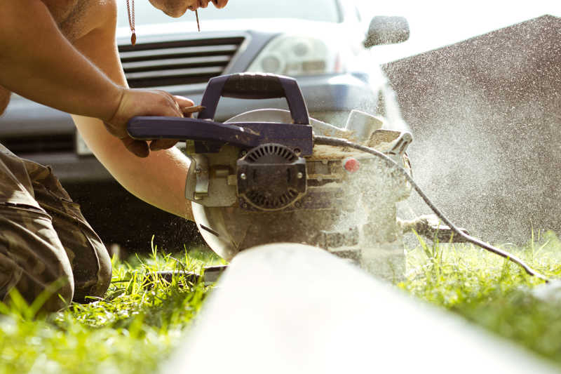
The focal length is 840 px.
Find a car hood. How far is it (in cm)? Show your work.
Location: (235, 27)
Edge pixels: (117, 31), (346, 24)
Apparent size = √((346 - 117)² + (31 - 24)²) = 229 px
Physical size ≈ 107.0 cm
Depth = focal length · physical size / apparent size = 840 · 107.0 / 229 = 392.5 cm
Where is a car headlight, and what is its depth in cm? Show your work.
Location: (297, 57)
Edge pixels: (255, 58), (341, 57)
Apparent size = √((341 - 255)² + (58 - 57)²) = 86 px
Physical size ≈ 38.6 cm
Depth = focal length · physical size / apparent size = 840 · 38.6 / 86 = 377.0 cm
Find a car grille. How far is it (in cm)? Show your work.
Location: (177, 61)
Edge pixels: (123, 68), (237, 50)
Apparent size = √((237 - 123)² + (68 - 50)²) = 115 px
Physical size ≈ 53.6 cm
Depth = focal length · physical size / apparent size = 840 · 53.6 / 115 = 391.5 cm
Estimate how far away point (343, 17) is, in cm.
405.6
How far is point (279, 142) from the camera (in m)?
2.444
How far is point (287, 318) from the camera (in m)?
1.872
